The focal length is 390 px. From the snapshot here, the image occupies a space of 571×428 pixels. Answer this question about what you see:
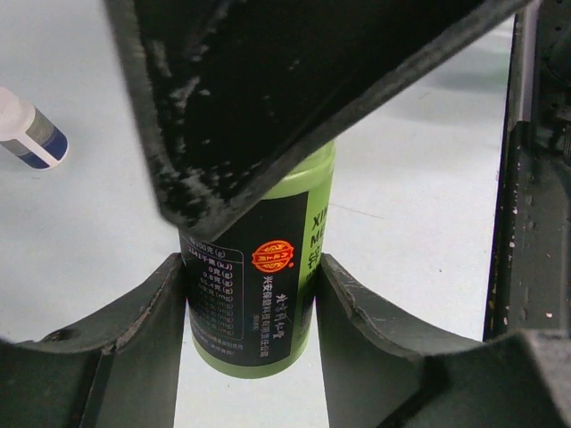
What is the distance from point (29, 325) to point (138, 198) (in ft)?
0.511

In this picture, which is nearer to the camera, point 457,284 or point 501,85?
point 457,284

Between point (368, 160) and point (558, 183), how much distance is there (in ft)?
0.547

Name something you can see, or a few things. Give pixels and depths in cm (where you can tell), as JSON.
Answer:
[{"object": "blue label", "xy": [54, 144], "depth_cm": 39.3}, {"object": "green bottle", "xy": [259, 294]}]

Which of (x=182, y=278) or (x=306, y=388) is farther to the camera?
(x=182, y=278)

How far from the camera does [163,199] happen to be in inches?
2.62

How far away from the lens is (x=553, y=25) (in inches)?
16.61

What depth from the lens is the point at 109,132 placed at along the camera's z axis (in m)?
0.423

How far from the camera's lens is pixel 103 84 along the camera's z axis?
45.2cm

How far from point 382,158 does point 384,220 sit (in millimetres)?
67

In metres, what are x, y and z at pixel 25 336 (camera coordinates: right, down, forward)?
(-0.242, 0.114, 0.338)

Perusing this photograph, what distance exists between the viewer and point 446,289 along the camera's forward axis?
1.092 feet

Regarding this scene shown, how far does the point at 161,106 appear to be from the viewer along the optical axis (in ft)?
0.187

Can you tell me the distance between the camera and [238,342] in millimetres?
69

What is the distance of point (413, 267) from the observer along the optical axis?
342 millimetres

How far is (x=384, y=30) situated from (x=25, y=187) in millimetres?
460

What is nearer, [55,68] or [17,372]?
[17,372]

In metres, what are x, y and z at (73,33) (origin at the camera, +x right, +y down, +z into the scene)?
(-0.285, -0.243, 0.494)
